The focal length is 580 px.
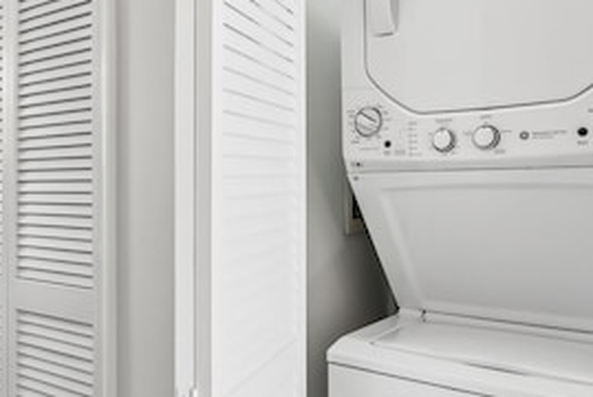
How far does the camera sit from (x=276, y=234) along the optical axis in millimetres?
1067

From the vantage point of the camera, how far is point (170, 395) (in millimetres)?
1273

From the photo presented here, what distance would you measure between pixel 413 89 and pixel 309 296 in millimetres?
573

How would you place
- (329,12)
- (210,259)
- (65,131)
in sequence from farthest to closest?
1. (329,12)
2. (65,131)
3. (210,259)

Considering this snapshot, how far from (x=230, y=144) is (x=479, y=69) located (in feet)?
2.27

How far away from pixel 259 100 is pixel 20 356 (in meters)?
1.10

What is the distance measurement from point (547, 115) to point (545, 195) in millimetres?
167

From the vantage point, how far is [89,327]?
55.8 inches

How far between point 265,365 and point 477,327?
2.27 ft

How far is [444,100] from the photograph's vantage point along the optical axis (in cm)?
132

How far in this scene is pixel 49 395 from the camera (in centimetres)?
149

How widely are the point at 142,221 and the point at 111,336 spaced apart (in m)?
0.28

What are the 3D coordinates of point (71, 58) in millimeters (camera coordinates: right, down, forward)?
(-586, -362, 1427)

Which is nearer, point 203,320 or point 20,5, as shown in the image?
point 203,320

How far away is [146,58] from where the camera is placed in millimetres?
1287

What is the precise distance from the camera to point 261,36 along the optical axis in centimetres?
96

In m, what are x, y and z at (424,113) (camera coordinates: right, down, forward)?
(0.27, -0.19, 1.34)

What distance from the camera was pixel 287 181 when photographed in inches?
44.3

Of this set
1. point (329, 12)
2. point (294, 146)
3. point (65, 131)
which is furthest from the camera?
point (329, 12)

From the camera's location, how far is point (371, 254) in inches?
76.2

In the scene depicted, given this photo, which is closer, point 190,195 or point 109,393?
point 190,195

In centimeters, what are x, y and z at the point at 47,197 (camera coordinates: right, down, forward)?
(-68, 0, 149)

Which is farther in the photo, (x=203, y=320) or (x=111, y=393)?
(x=111, y=393)
